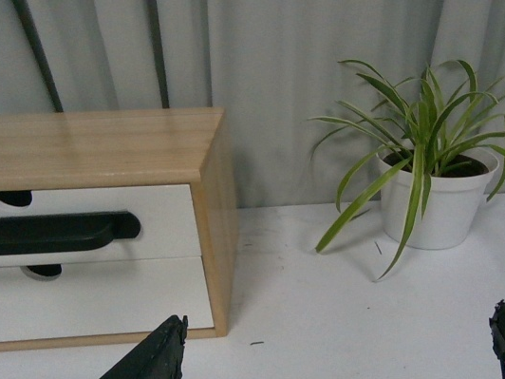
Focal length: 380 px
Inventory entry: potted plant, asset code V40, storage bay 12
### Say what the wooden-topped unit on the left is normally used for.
Storing things

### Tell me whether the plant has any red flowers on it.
No, only long green and pale-striped leaves can be seen on the plant.

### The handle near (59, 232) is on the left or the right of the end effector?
Left.

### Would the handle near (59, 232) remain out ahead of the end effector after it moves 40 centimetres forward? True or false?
False.

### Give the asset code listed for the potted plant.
V40

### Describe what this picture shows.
A small wooden unit with white fronts and a dark bar sits on a white surface near a leafy potted plant, with a pale grey curtain behind them.

